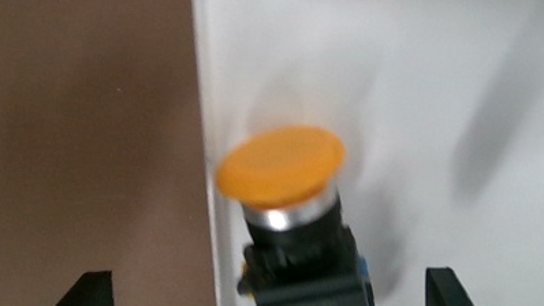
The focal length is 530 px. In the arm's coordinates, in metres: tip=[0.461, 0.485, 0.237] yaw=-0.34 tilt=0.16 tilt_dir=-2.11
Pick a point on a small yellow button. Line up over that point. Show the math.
Small yellow button: at (290, 264)
Where the gripper would land: (297, 80)
Error right in the image ≈ 0.002 m
Error up in the image ≈ -0.048 m
Image right, in the arm's axes = (cos(yaw), sin(yaw)) = (cos(-0.34), sin(-0.34)) = (0.943, -0.333)
Image up, in the arm's axes = (-sin(yaw), cos(yaw)) = (0.333, 0.943)
Move = error right × image right + error up × image up = 0.002 × (0.943, -0.333) + (-0.048) × (0.333, 0.943) = (-0.014, -0.046) m
New position = tip + move = (0.461, 0.485) + (-0.014, -0.046) = (0.447, 0.439) m
Distance to move = √((-0.014)² + (-0.046)²) = 0.048 m
Lined up before the move (within 0.02 m)? 0.048 ≥ 0.02, so no
